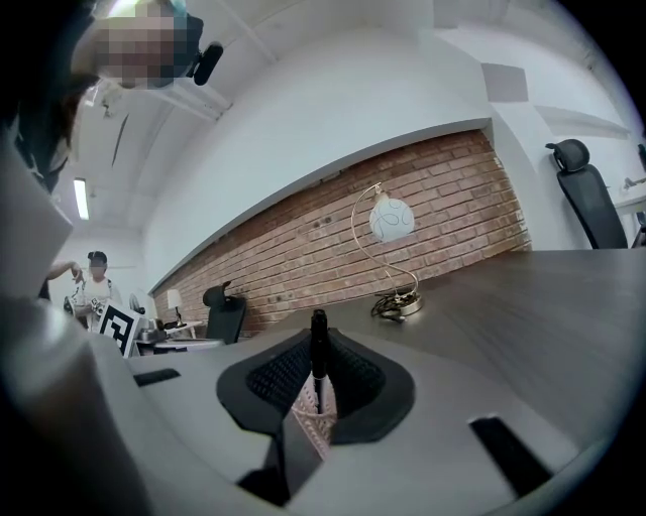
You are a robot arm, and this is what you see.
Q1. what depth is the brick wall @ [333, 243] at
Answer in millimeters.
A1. 809

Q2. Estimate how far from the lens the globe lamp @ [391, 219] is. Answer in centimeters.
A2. 38.2

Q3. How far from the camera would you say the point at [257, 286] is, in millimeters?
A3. 1016

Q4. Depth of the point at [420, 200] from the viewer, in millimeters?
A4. 644

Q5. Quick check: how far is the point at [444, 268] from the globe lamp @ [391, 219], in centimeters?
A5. 47.5

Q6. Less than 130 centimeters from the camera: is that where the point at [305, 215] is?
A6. Yes

